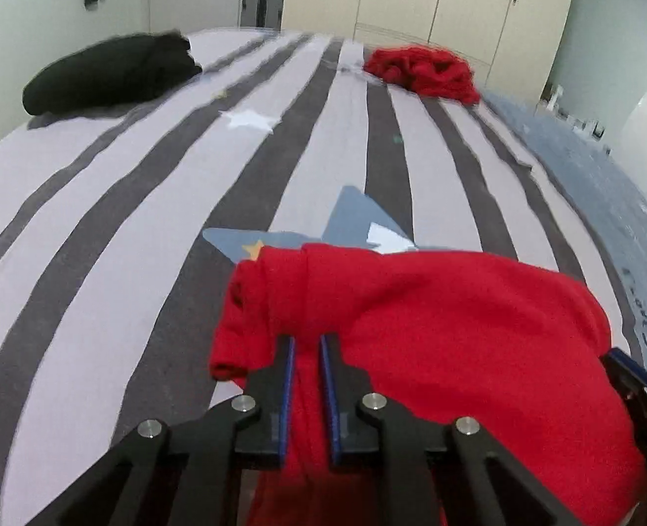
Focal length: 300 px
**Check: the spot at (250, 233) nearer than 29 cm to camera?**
Yep.

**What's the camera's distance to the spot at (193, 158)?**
24.0 cm.

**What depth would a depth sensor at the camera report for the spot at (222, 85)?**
38.2 cm.

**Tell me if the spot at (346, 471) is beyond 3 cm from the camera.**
Yep.

